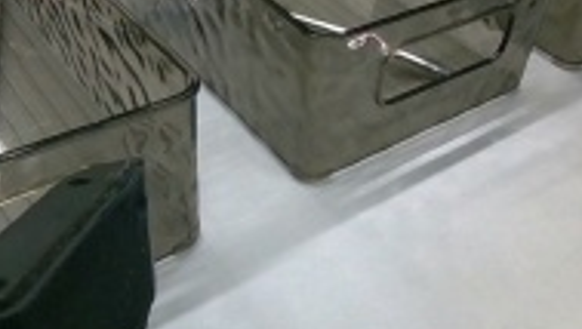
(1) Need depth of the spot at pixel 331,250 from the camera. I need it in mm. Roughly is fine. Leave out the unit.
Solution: 270
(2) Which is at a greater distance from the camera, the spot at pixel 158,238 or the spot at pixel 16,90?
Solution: spot at pixel 16,90
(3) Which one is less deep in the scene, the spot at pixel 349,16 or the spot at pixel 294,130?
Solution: spot at pixel 294,130
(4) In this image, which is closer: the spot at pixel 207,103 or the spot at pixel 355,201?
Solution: spot at pixel 355,201
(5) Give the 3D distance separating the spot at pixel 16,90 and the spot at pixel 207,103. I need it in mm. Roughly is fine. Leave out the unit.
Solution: 90
